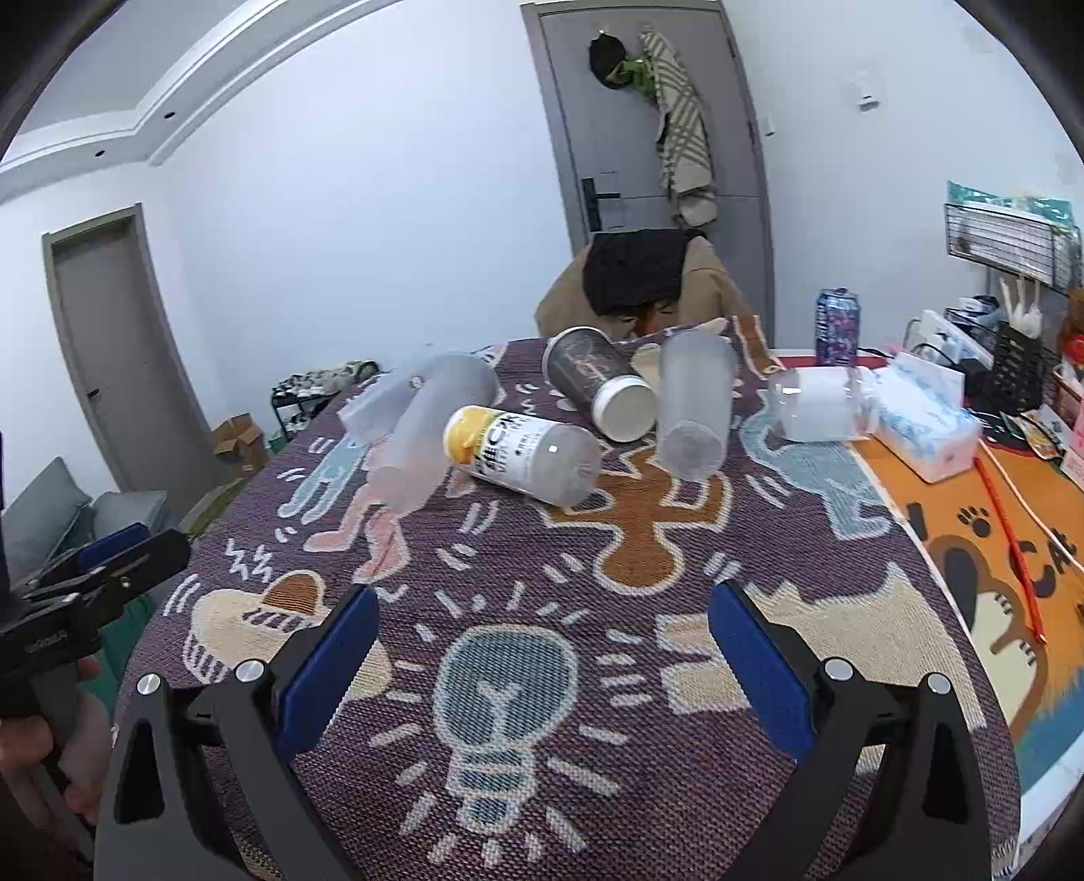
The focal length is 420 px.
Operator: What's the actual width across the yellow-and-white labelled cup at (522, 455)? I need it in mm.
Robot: 60 mm
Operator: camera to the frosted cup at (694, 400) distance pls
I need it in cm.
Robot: 32.5 cm
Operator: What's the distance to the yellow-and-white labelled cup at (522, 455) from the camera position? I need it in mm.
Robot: 307 mm
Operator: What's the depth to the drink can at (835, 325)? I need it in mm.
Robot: 409 mm
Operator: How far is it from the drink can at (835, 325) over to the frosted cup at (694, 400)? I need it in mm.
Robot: 288 mm
